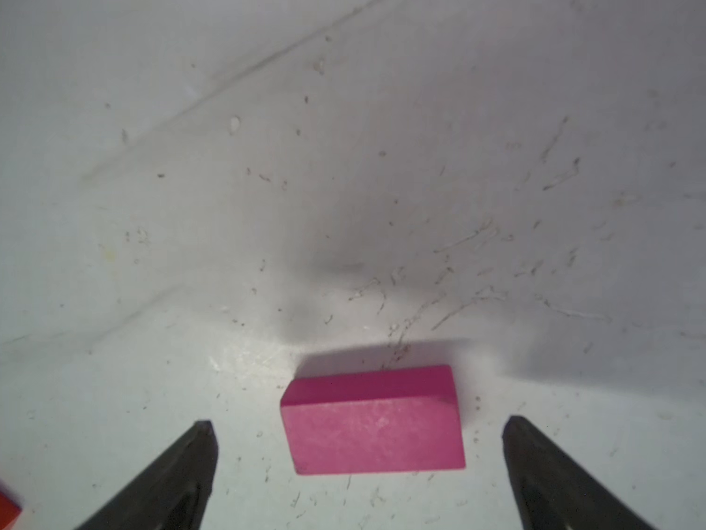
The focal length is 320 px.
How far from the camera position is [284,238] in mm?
111

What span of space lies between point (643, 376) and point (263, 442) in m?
0.142

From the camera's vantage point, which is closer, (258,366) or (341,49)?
(341,49)

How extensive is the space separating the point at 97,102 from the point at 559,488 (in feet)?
0.557

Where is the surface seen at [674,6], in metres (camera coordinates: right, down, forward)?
(0.084, -0.062, 0.079)

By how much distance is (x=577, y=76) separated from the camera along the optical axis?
86 millimetres

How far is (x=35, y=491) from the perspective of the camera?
0.164 metres

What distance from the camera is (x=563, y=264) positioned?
9.9 cm

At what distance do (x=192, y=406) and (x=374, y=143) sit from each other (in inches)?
4.87

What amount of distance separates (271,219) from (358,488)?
109mm

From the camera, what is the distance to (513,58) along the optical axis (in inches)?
3.44

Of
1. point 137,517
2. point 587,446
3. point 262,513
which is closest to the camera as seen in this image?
point 137,517

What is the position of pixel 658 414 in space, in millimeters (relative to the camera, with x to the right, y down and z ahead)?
(103, 47, 107)

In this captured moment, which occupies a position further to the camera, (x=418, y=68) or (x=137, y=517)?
(x=418, y=68)

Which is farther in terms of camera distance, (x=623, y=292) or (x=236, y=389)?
(x=236, y=389)

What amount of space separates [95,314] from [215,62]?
104mm

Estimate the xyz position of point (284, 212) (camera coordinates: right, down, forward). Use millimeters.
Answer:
(-24, -17, 108)

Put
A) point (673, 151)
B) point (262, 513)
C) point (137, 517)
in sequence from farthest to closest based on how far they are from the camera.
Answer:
1. point (262, 513)
2. point (673, 151)
3. point (137, 517)

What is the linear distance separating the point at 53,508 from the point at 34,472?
21mm

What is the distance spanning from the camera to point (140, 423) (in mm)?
142

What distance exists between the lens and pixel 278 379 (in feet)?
0.413

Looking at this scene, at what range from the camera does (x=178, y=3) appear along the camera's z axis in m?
0.096

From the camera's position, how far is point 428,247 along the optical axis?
0.342 feet
